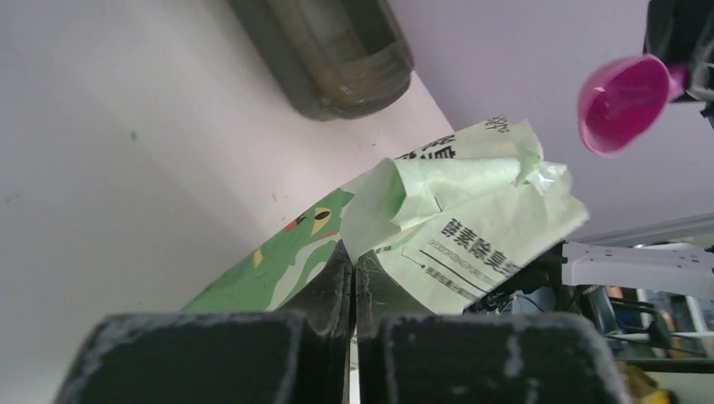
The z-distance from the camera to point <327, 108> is 44.2 cm.
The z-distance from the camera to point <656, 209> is 83.2 cm.
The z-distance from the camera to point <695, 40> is 33.5 cm.
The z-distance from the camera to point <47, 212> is 26.6 cm.
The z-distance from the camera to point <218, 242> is 35.3 cm.
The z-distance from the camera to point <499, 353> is 3.2 cm.
